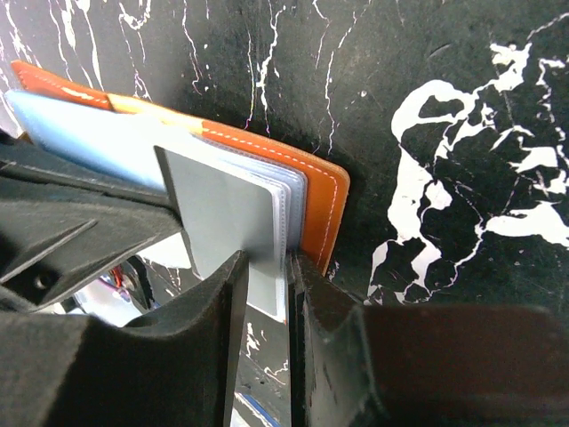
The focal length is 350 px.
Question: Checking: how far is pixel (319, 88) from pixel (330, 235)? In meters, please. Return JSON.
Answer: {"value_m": 0.051}

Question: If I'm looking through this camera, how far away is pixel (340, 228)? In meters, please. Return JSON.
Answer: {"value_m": 0.130}

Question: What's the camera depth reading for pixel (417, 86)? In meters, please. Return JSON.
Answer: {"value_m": 0.089}

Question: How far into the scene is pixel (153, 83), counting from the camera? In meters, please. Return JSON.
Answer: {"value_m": 0.169}

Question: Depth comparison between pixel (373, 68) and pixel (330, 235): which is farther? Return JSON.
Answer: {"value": "pixel (330, 235)"}

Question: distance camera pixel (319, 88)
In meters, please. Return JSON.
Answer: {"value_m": 0.109}

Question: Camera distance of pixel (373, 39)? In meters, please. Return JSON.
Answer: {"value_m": 0.091}

